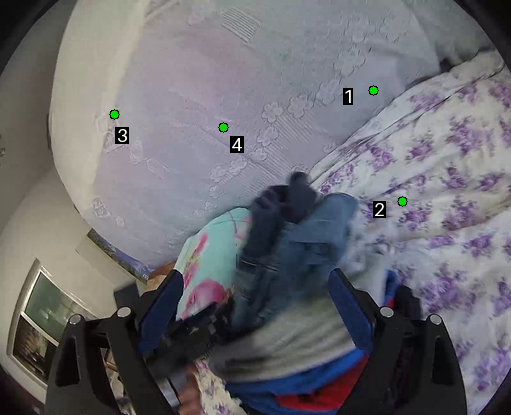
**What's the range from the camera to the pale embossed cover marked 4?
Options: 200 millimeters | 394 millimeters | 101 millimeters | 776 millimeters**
394 millimeters

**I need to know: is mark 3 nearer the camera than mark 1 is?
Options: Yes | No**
No

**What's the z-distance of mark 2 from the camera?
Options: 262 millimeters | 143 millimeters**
262 millimeters

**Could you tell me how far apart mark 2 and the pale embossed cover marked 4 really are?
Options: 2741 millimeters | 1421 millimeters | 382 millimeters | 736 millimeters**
382 millimeters

